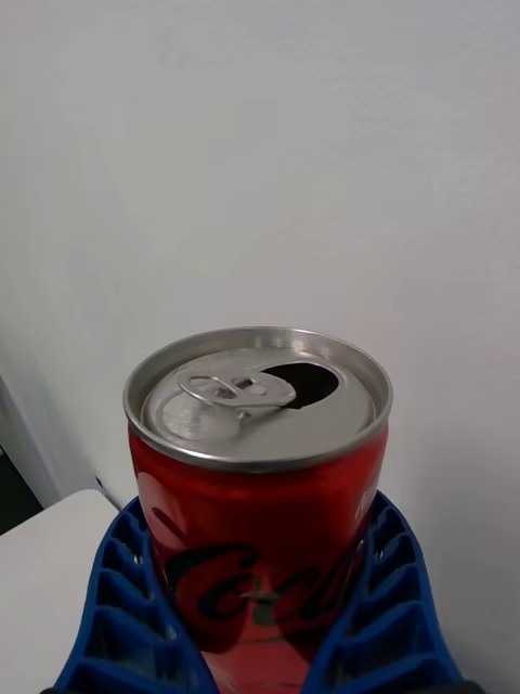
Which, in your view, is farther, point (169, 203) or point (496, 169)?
point (169, 203)

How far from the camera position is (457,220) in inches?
5.79

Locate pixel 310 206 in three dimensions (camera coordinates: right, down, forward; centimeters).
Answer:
(2.5, -6.5, 19.2)

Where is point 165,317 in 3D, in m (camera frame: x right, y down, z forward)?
(-0.071, -0.026, 0.336)

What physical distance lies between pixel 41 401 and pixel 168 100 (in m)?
0.833

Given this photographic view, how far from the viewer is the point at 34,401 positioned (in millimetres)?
995

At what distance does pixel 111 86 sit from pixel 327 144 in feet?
0.592

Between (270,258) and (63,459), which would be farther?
(63,459)

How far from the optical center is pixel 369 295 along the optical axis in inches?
7.31

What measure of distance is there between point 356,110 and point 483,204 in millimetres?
60

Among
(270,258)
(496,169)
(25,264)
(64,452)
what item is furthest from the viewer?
(64,452)

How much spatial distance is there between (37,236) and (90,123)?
242mm

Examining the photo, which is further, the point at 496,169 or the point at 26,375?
the point at 26,375

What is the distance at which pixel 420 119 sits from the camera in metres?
0.143

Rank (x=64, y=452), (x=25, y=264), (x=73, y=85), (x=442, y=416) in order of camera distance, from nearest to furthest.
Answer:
(x=442, y=416) < (x=73, y=85) < (x=25, y=264) < (x=64, y=452)

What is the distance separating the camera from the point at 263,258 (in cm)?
22.7

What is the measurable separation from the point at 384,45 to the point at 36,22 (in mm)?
304

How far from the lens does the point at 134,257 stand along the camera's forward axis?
0.337 metres

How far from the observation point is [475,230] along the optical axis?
0.473ft

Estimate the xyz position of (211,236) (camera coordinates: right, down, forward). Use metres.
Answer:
(-0.026, -0.067, 0.253)

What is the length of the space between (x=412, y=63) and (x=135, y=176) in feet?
0.671

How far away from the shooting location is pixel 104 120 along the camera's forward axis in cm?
29.4

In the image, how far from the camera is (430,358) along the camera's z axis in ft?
0.575
